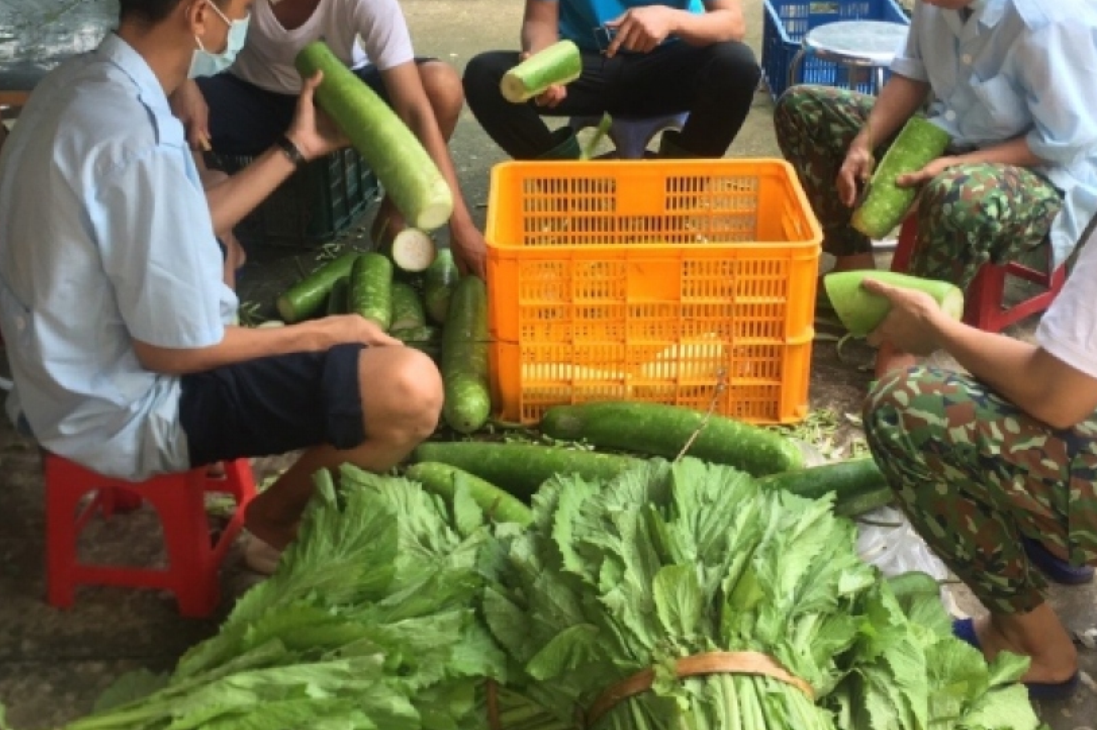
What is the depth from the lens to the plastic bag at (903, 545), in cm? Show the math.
Opposite edges: (882, 508), (942, 581)
Real size across the view ≈ 24.6 cm
Apparent size = √((942 − 882)² + (581 − 508)²) = 94 px
Focal length ≈ 1220 px
Depth = focal length × real size / apparent size = 1220 × 24.6 / 94 = 319.3 cm
